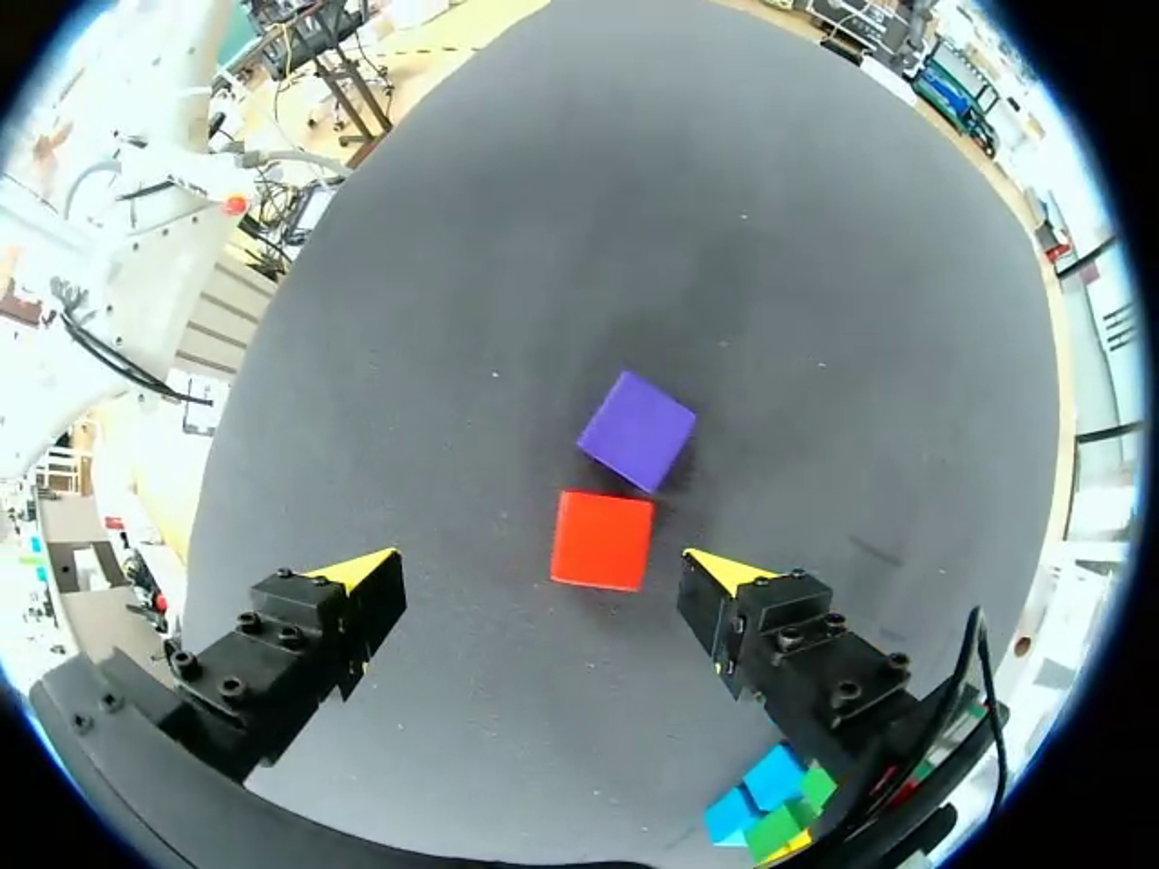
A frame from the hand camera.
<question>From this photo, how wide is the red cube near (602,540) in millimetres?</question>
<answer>Roughly 30 mm.</answer>
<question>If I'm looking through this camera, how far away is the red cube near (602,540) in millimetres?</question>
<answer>Roughly 116 mm.</answer>
